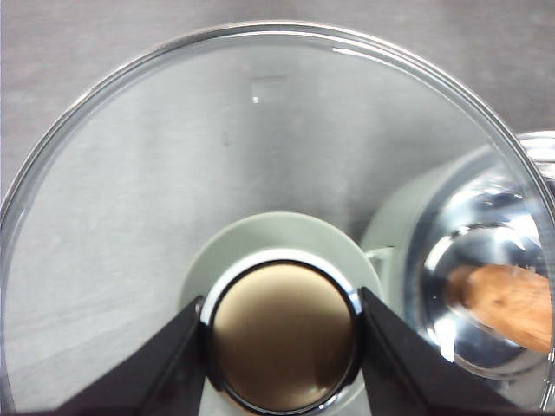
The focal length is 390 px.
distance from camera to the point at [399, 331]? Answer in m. Roughly 0.10 metres from the viewpoint.
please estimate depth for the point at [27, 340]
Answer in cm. It's roughly 37 centimetres from the lens.
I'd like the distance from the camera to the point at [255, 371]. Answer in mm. 103 millimetres, roughly.
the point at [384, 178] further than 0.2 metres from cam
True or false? True
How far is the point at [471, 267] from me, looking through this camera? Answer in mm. It's roughly 344 millimetres from the lens.
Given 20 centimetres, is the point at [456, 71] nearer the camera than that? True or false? False
